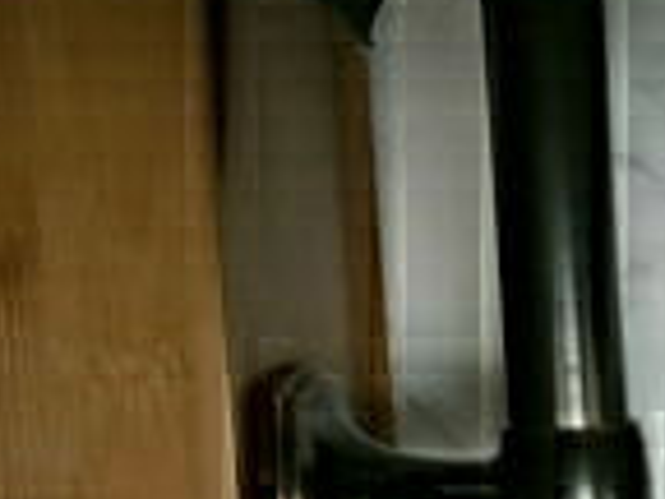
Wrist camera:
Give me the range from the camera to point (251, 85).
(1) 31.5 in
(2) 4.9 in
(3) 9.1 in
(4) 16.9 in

3

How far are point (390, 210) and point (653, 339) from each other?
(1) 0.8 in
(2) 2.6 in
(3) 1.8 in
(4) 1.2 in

2

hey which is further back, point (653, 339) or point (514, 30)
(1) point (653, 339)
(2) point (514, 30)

1

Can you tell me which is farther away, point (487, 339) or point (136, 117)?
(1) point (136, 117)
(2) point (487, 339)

2

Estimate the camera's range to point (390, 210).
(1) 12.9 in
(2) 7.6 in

1

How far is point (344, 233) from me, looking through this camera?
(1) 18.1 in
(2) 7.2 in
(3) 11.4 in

3

